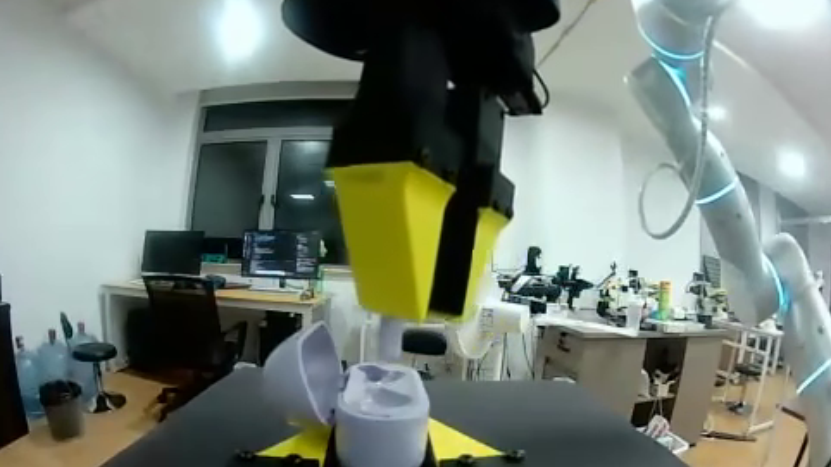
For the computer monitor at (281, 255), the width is 33.8cm.
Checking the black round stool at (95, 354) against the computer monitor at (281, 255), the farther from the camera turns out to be the computer monitor.
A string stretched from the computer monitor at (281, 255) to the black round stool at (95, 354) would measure 142.3cm.
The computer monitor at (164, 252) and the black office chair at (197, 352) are 111.7cm apart.
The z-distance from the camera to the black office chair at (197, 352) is 175.6cm.
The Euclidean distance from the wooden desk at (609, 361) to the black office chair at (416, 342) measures 103.7cm.
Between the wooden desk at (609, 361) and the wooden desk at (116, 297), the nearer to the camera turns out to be the wooden desk at (609, 361).
